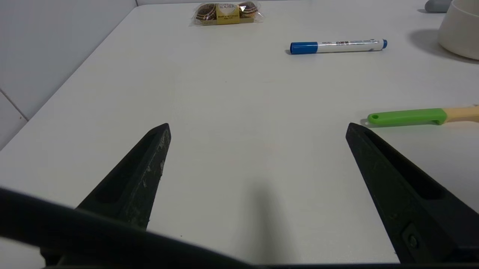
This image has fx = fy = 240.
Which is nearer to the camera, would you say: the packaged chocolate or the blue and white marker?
The blue and white marker.

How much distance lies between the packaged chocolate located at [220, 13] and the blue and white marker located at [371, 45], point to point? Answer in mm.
Approx. 261 millimetres.

